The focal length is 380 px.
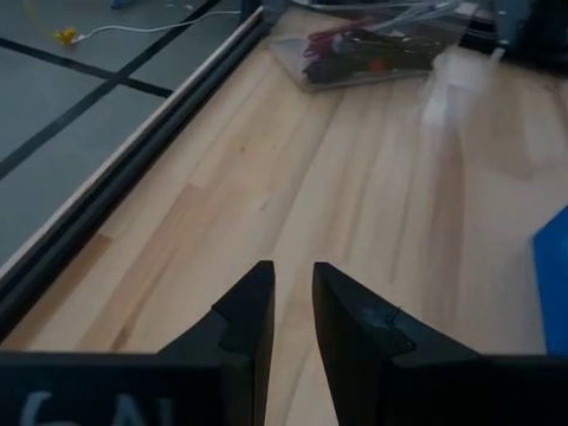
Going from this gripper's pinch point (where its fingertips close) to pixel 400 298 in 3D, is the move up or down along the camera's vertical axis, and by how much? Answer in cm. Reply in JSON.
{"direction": "down", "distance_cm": 4.4}

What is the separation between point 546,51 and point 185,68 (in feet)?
6.060

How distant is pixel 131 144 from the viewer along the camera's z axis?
0.334 meters

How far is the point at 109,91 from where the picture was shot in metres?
1.837

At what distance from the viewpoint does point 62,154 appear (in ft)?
4.975

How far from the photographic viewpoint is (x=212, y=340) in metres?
0.062

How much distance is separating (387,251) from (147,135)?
0.234m

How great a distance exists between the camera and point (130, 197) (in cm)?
31.8

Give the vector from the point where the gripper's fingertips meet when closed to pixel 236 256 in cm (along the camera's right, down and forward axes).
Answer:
(-4.2, 1.3, 18.4)

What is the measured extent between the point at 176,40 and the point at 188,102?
7.013 feet

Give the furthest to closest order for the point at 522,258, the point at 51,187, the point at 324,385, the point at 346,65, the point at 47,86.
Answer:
the point at 47,86 → the point at 51,187 → the point at 346,65 → the point at 522,258 → the point at 324,385

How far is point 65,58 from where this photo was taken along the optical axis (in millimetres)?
1989

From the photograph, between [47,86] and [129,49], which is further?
[129,49]

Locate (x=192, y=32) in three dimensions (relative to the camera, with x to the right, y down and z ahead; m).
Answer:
(-0.567, -1.110, 2.332)

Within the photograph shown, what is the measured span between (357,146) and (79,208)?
0.266 meters

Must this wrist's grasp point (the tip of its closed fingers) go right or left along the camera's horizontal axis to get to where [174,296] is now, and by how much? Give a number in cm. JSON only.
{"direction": "left", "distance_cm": 8.2}

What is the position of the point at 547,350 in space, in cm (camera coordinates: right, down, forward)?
(18.4, 9.7, 27.4)

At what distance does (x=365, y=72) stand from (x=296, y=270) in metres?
0.289

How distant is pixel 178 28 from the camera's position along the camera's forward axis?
7.692 ft

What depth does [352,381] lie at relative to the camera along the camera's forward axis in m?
0.076

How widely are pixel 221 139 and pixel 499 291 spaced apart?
0.908ft

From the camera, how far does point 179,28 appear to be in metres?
2.345

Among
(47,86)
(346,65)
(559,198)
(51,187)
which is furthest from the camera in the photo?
(47,86)

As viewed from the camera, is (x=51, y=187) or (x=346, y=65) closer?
(x=346, y=65)

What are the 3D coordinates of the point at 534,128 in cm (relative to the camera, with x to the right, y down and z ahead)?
(28.9, -9.8, 45.7)

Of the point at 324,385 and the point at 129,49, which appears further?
the point at 129,49

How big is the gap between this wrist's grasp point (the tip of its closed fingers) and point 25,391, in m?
0.082
